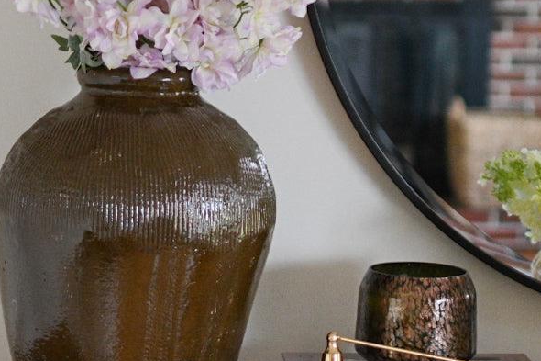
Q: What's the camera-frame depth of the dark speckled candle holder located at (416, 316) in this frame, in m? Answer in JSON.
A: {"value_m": 1.99}
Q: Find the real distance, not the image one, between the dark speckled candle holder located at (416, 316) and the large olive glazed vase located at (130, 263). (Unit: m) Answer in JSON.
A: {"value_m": 0.31}
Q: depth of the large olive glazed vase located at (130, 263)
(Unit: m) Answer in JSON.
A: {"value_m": 1.86}
